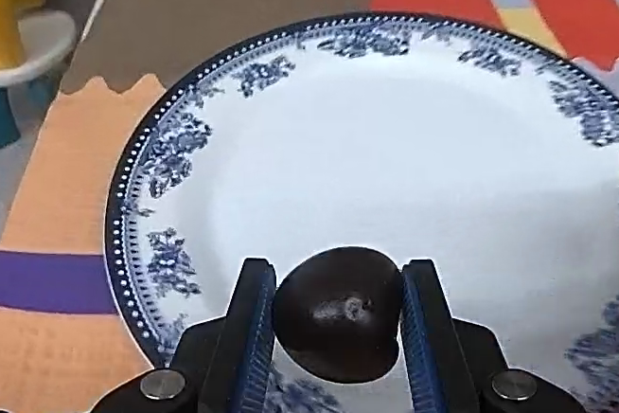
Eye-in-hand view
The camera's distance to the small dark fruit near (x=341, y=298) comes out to eleven centimetres.
